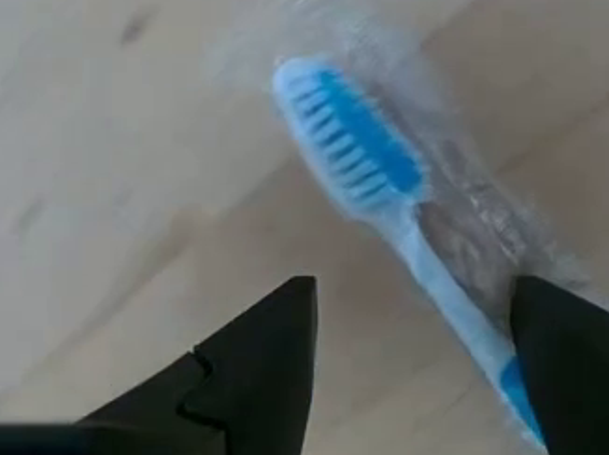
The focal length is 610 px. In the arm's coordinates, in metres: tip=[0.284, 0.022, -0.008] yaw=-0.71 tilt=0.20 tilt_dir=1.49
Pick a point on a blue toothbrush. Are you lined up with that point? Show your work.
Blue toothbrush: pixel (396, 230)
Going straight down, the gripper lands at: (412, 294)
Gap right in the picture ≈ -0.003 m
Gap up in the picture ≈ 0.012 m
Picture right, in the arm's axes = (cos(yaw), sin(yaw)) = (cos(-0.71), sin(-0.71)) = (0.758, -0.652)
Picture up, in the arm's axes = (-sin(yaw), cos(yaw)) = (0.652, 0.758)
Move = gap right × picture right + gap up × picture up = -0.003 × (0.758, -0.652) + 0.012 × (0.652, 0.758) = (0.006, 0.011) m
Goal = tip + move = (0.284, 0.022) + (0.006, 0.011) = (0.290, 0.033) m
Distance to move = √(0.006² + 0.011²) = 0.013 m
Lined up (within 0.02 m)? 0.013 < 0.02, so yes
